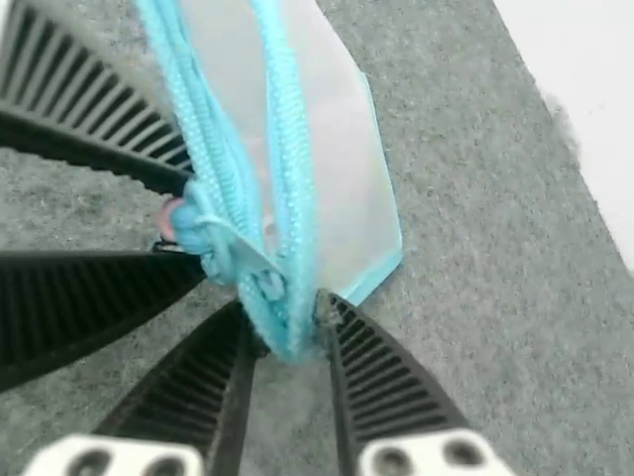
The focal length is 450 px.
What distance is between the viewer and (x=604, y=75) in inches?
15.05

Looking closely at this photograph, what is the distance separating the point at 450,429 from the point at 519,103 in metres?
0.394

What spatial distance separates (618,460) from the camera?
34.8 centimetres

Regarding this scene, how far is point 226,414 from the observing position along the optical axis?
0.282 feet

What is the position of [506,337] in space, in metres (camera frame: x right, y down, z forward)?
(0.132, 0.073, 0.328)

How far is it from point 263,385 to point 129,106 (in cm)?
17.6

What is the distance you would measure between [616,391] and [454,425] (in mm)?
372

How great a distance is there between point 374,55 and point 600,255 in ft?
0.887

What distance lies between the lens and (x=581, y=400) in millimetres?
347

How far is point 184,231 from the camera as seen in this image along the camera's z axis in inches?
4.33

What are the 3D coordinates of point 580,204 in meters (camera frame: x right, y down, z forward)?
(0.232, -0.031, 0.411)

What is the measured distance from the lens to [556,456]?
1.048 feet

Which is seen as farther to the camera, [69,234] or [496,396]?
[496,396]

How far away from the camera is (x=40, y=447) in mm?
189

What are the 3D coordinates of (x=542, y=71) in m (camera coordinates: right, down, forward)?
(0.202, -0.156, 0.419)

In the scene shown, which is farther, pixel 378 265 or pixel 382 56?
pixel 382 56

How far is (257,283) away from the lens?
0.115 m

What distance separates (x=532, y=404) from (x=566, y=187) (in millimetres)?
199

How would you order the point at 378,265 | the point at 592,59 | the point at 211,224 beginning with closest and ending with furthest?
the point at 211,224
the point at 378,265
the point at 592,59

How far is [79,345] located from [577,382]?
36.8 cm

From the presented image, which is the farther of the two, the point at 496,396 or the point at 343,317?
the point at 496,396

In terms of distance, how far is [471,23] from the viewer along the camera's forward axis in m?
0.404

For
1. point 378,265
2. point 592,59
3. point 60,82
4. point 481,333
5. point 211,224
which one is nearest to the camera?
point 60,82
